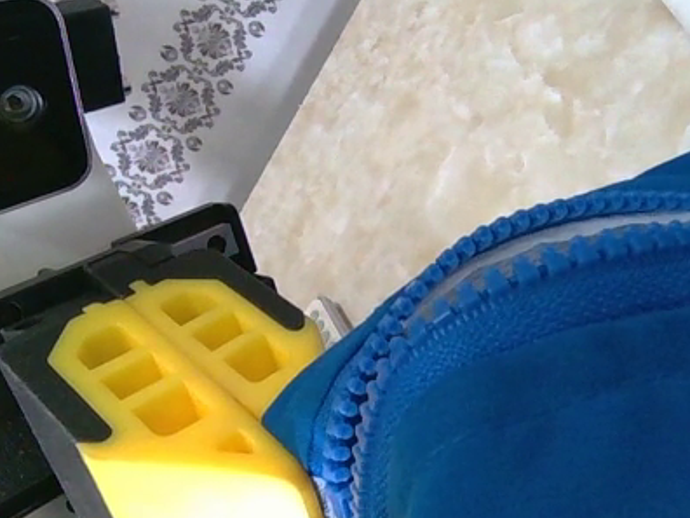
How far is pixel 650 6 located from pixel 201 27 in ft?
1.407

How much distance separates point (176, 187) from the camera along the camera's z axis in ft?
2.231

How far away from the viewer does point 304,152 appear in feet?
1.866

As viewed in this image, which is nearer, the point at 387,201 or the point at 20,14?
the point at 20,14

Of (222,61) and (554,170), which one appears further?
(222,61)

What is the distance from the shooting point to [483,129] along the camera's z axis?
0.385 meters

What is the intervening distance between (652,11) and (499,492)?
31.9 cm

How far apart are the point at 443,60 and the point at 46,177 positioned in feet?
1.120

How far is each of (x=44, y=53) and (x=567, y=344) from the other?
122mm

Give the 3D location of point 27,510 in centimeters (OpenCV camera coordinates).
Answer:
(-7.4, 5.9, 16.0)

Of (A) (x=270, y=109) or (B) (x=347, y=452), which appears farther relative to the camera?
(A) (x=270, y=109)

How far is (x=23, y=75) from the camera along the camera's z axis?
0.472ft

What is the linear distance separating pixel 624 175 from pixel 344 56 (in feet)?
1.122

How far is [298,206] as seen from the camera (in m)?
0.537

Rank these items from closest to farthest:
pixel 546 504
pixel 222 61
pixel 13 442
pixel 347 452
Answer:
pixel 546 504, pixel 347 452, pixel 13 442, pixel 222 61

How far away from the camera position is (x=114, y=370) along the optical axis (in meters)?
0.130

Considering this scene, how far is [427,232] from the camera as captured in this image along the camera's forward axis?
1.274ft

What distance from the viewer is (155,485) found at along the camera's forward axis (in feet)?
0.368

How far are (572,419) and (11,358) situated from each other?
0.111 metres

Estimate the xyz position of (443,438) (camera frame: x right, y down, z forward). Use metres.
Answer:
(0.010, 0.018, 0.067)

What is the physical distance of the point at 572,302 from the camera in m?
0.075

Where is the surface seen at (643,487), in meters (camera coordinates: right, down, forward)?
(0.025, 0.019, 0.055)

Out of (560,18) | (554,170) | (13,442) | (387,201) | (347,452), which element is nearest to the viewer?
(347,452)
